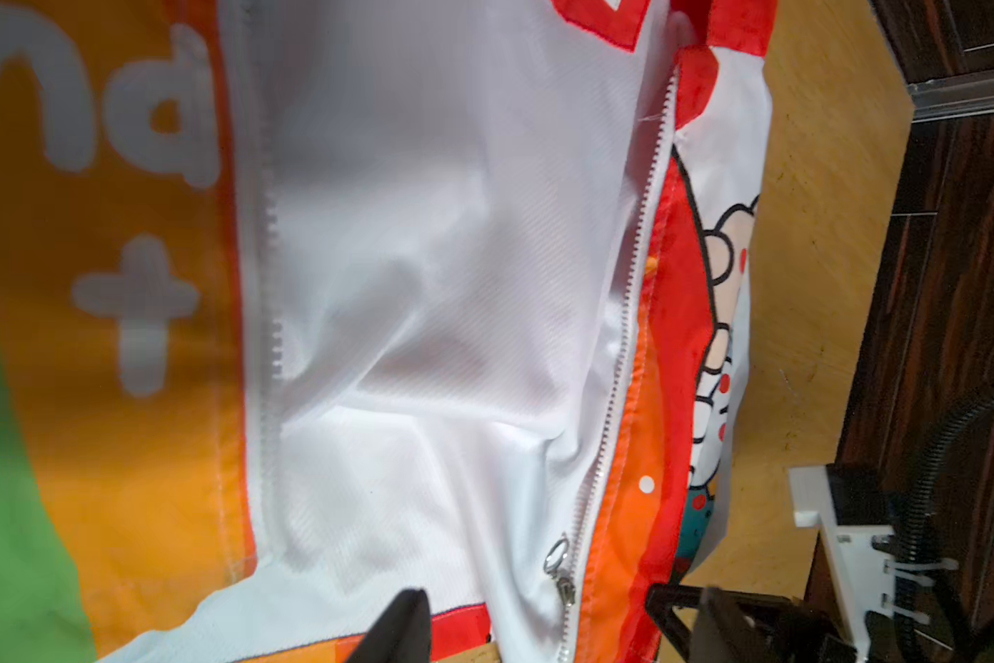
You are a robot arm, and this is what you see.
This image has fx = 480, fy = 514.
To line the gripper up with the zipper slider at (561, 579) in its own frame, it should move 0.2 inches right and 5.4 inches down.
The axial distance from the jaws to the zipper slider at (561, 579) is 4.7 inches.
